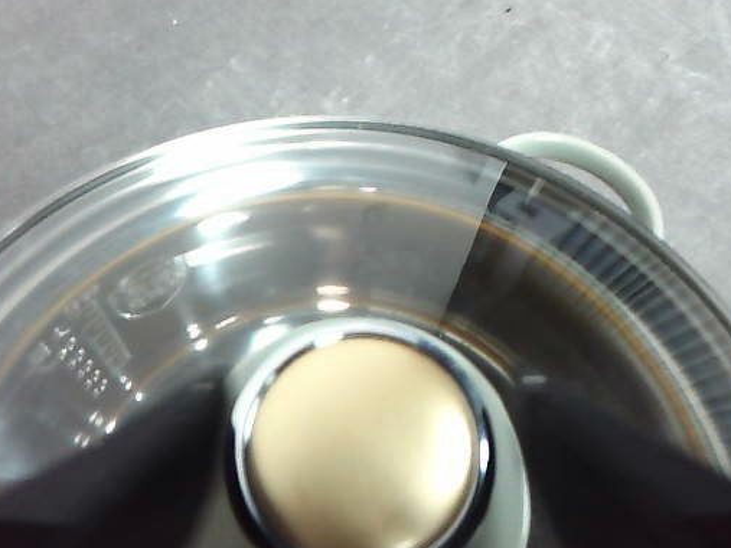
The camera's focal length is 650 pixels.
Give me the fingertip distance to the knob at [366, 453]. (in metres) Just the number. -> 0.022
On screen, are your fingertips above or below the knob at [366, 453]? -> above
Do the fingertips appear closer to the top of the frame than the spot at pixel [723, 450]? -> yes
